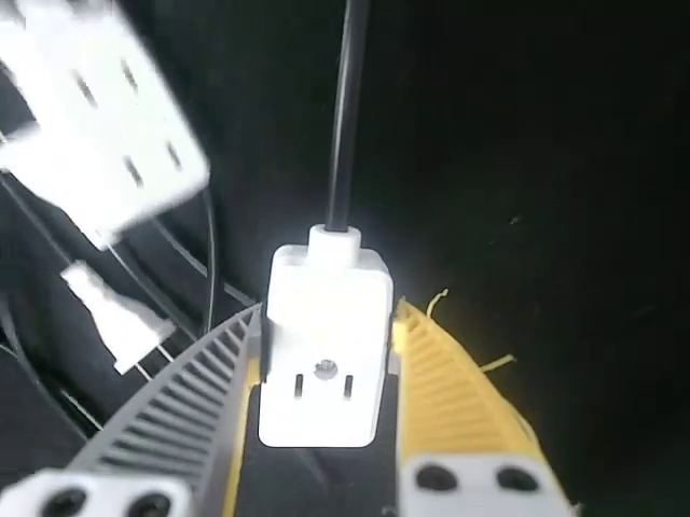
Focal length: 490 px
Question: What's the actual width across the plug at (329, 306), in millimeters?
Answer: Approximately 29 millimeters

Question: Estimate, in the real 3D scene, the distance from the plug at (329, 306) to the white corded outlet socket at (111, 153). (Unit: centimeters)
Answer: Approximately 6.7 centimeters

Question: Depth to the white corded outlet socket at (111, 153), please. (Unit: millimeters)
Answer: Approximately 124 millimeters

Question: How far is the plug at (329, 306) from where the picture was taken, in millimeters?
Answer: Approximately 119 millimeters

